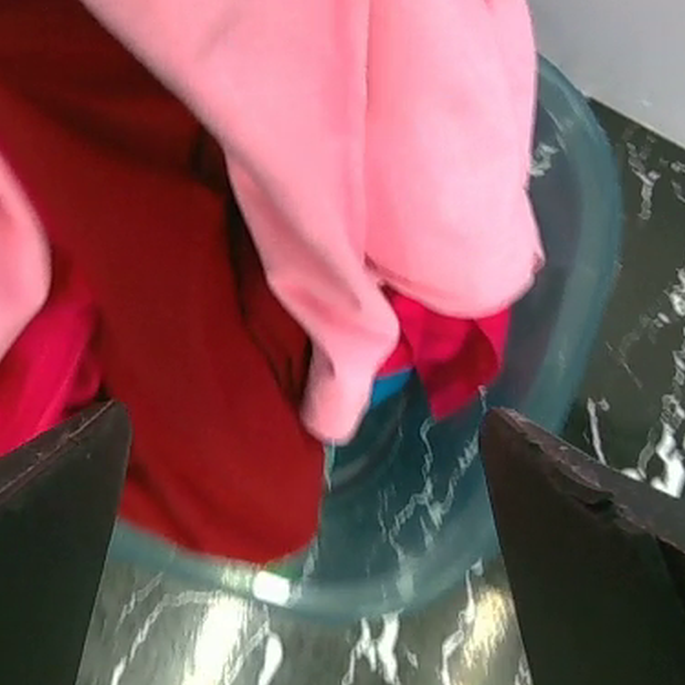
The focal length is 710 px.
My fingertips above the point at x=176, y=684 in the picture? Yes.
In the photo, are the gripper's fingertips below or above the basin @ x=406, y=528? The gripper's fingertips appear above the basin @ x=406, y=528 in the photo.
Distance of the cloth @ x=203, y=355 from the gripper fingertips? Estimated at 7.7 centimetres.
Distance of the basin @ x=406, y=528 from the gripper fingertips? Estimated at 23.1 centimetres.
